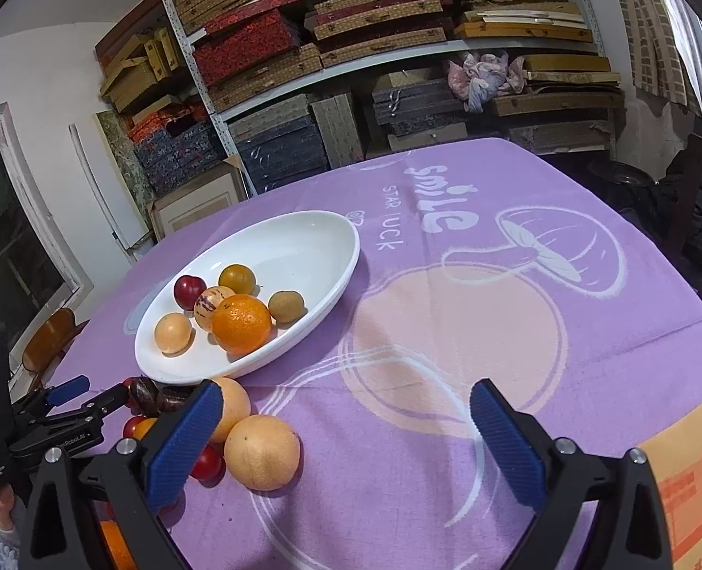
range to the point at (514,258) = 9.3 in
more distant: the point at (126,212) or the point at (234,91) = The point at (126,212)
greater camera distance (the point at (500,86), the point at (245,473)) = The point at (500,86)
